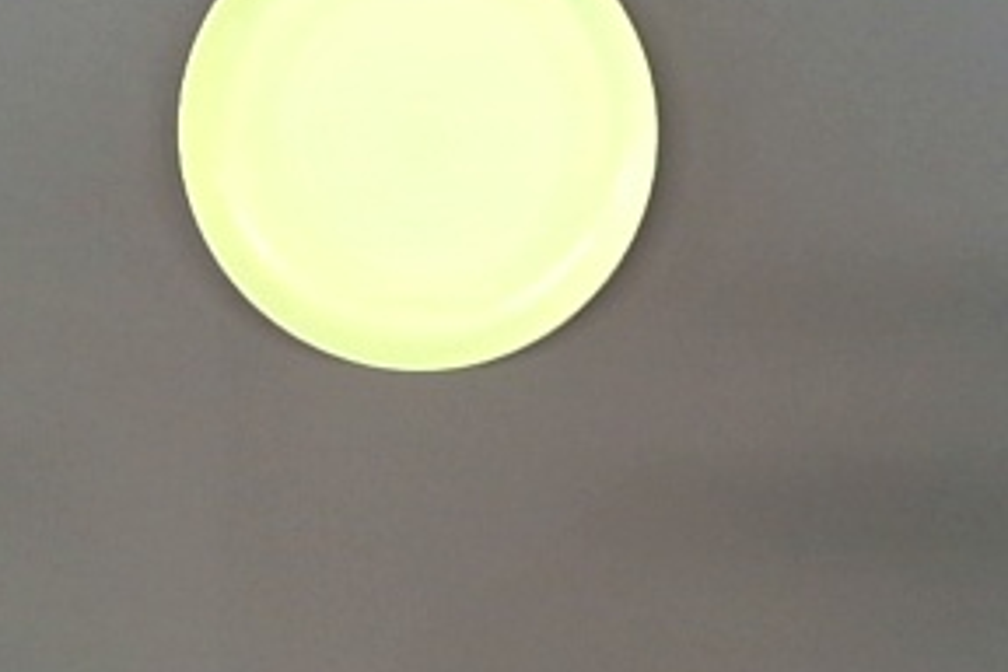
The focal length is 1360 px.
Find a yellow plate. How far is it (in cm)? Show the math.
Pixel: (414, 103)
Opposite edges: (180, 131), (656, 131)
Size in pixels = 656 - 180 = 476 px
True size ≈ 18.5 cm
Depth = focal length × true size / size in pixels = 1360 × 18.5 / 476 = 52.9 cm
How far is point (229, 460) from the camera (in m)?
0.579
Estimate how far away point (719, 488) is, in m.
0.576
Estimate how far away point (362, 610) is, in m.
0.597
